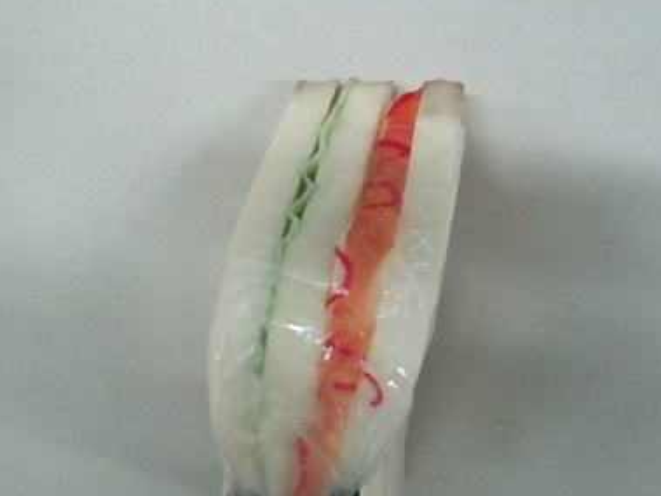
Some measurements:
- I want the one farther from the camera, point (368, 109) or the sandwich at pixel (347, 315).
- Point (368, 109), I'd say.
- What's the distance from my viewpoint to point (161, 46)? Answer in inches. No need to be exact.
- I'd say 8 in.
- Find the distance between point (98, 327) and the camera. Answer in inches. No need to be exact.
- Roughly 9 in from the viewpoint.
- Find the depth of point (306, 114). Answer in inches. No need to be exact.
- Point (306, 114) sits about 7 in away.
